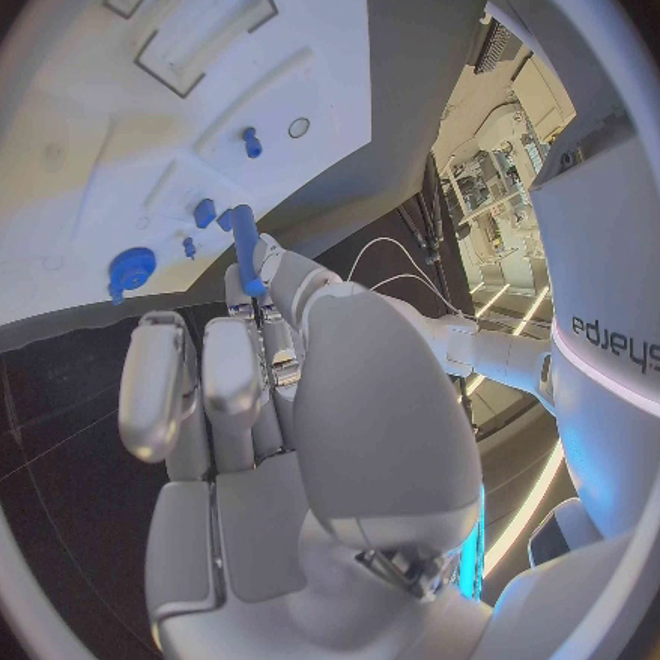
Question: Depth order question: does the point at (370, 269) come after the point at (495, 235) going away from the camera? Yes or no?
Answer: no

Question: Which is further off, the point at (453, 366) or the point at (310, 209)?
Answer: the point at (453, 366)

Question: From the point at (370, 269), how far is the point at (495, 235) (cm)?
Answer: 366.5 cm

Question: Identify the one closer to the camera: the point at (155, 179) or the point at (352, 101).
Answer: the point at (155, 179)

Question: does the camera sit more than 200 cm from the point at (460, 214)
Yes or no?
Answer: yes

